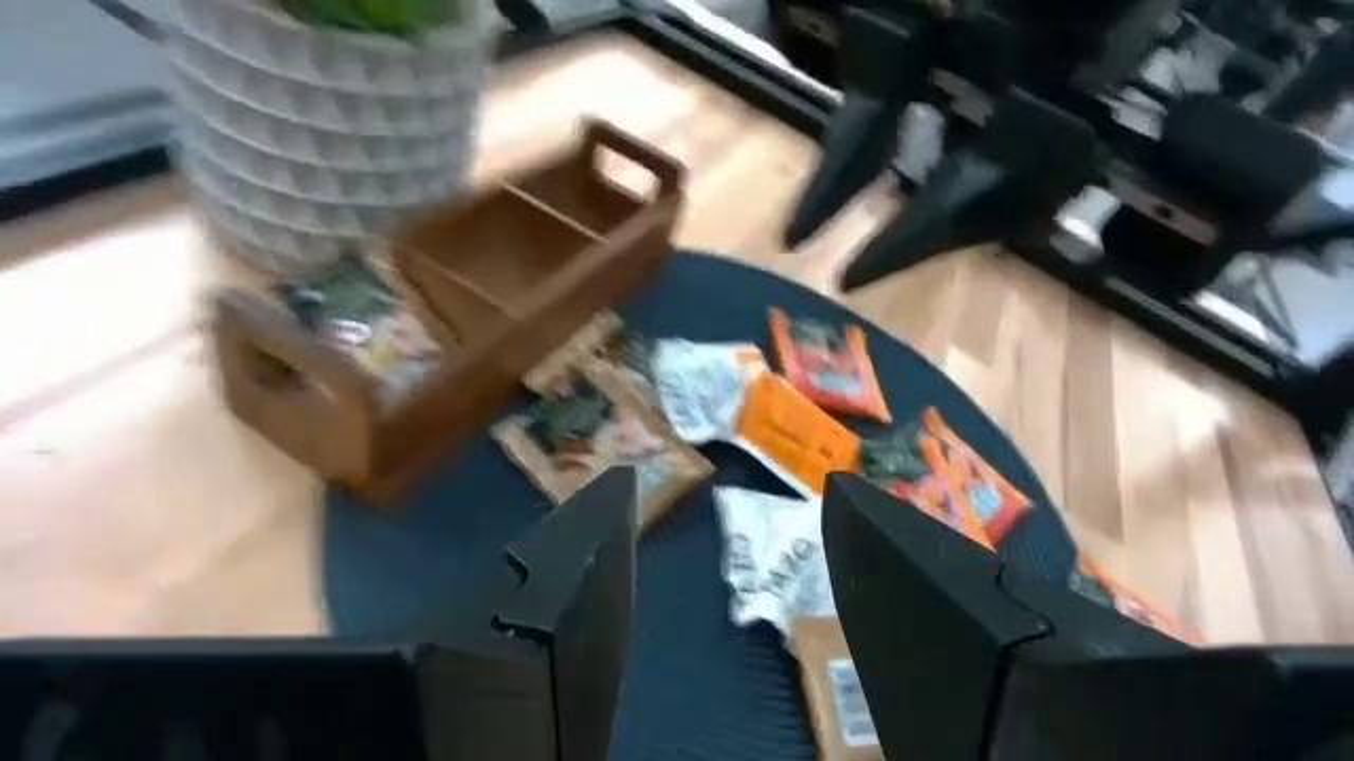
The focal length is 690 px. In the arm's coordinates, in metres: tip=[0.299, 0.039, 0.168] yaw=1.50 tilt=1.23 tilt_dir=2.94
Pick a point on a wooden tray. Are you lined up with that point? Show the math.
Wooden tray: pixel (534, 252)
Spot straight below the gripper: below the picture
Error right in the picture ≈ -0.049 m
Error up in the picture ≈ 0.244 m
Picture right, in the arm's axes = (cos(yaw), sin(yaw)) = (cos(1.50), sin(1.50)) = (0.071, 0.997)
Picture up, in the arm's axes = (-sin(yaw), cos(yaw)) = (-0.997, 0.071)
Move = error right · picture right + error up · picture up = -0.049 · (0.071, 0.997) + 0.244 · (-0.997, 0.071) = (-0.247, -0.032) m
New position = tip + move = (0.299, 0.039) + (-0.247, -0.032) = (0.052, 0.007) m
Distance to move = √((-0.247)² + (-0.032)²) = 0.249 m
Lined up (within 0.02 m)? 0.249 ≥ 0.02, so no
